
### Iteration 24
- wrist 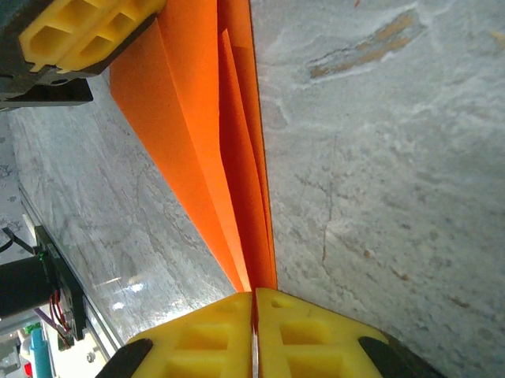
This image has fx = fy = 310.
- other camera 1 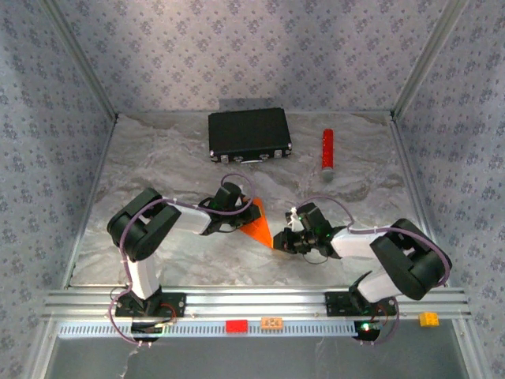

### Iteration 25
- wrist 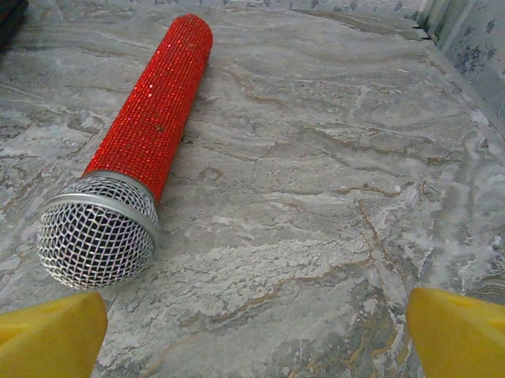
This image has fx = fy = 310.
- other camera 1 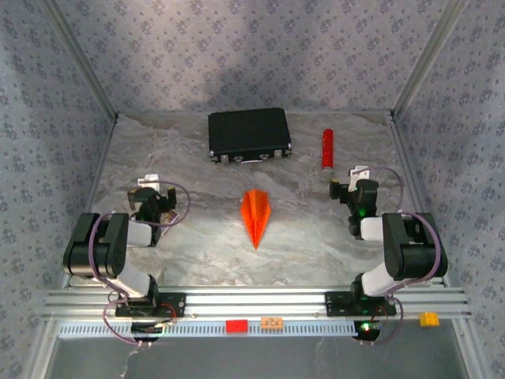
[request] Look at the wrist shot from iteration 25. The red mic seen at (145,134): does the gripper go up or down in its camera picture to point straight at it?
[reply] Up.
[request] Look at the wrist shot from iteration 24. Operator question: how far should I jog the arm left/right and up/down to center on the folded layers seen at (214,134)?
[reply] Left by 0.5 inches, then up by 1.8 inches.
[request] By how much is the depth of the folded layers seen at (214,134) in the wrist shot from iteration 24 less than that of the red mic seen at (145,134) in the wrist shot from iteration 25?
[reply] 2.7 inches.
